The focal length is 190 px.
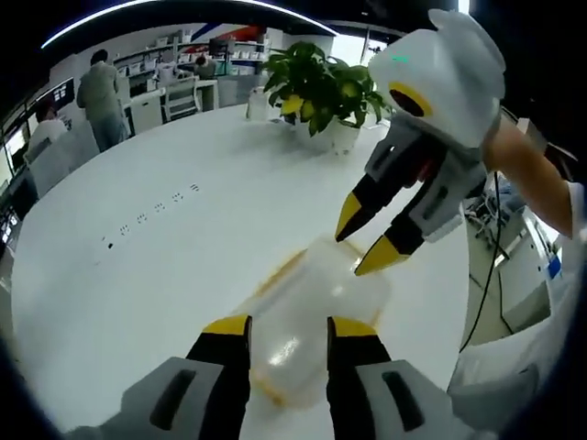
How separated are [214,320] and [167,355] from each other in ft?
0.265

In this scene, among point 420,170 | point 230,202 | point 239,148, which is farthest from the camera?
point 239,148

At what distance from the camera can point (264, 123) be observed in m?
0.686

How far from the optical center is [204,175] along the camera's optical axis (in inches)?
15.58

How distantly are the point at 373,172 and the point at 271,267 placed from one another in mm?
185

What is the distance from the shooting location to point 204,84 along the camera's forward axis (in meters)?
2.090

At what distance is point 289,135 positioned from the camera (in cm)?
61.9

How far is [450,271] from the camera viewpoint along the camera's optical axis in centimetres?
30.2

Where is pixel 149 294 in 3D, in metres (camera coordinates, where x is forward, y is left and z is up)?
(0.203, 0.193, -0.093)

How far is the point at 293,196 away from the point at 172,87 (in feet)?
9.331

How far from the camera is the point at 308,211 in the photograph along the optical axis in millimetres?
360

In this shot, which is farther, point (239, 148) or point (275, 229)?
point (239, 148)

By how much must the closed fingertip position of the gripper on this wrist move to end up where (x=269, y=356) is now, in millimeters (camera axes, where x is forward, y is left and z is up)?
(62, 22, -97)

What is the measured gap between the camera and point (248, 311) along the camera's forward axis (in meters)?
0.221

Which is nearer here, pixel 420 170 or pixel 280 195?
pixel 420 170

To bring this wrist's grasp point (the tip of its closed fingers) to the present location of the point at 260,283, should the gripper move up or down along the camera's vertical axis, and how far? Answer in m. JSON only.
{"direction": "down", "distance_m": 0.025}

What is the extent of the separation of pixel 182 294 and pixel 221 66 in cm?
418.8

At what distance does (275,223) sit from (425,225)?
0.250m

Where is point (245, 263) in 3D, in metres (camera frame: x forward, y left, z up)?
(0.267, 0.064, -0.052)

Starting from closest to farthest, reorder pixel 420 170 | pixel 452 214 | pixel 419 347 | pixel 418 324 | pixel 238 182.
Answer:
pixel 452 214 → pixel 420 170 → pixel 419 347 → pixel 418 324 → pixel 238 182

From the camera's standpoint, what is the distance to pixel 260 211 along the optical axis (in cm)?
34.3

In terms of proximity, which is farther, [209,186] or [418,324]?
[209,186]

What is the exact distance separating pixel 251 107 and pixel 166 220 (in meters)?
0.593

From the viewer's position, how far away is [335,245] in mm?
313

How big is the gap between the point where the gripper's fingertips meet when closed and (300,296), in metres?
0.129

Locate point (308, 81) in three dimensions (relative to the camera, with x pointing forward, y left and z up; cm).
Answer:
(36.9, -4.3, 35.1)

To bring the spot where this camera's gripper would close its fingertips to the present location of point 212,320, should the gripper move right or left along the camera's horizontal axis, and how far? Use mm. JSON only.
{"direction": "left", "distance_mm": 93}
